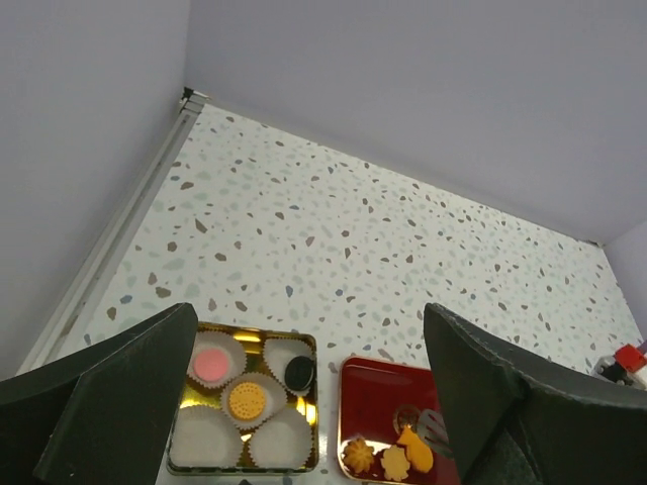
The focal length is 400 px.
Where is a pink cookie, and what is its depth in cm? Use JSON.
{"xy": [209, 363], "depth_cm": 50.3}
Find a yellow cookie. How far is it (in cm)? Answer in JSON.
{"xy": [246, 398], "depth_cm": 50.5}
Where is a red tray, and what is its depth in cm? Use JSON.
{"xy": [376, 388], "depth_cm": 59.5}
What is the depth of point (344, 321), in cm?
64.8
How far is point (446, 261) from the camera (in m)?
0.822
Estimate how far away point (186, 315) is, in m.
0.137
